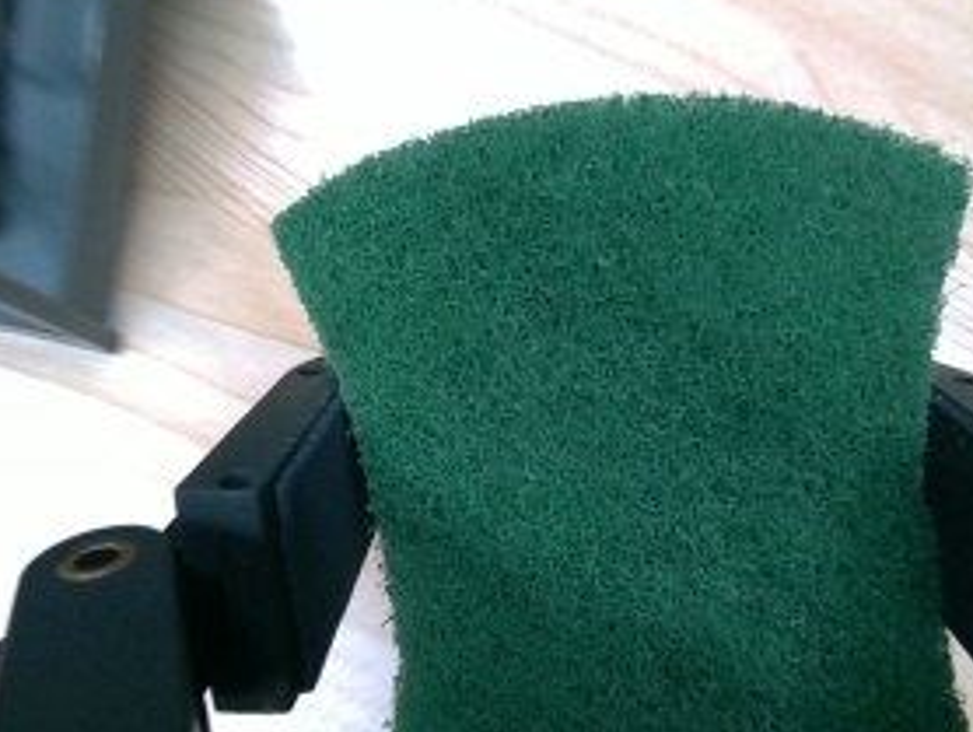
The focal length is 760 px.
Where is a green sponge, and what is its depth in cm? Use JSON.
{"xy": [617, 278], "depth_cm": 7.5}
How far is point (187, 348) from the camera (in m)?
0.152
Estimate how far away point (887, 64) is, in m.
0.176
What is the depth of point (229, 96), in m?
0.161
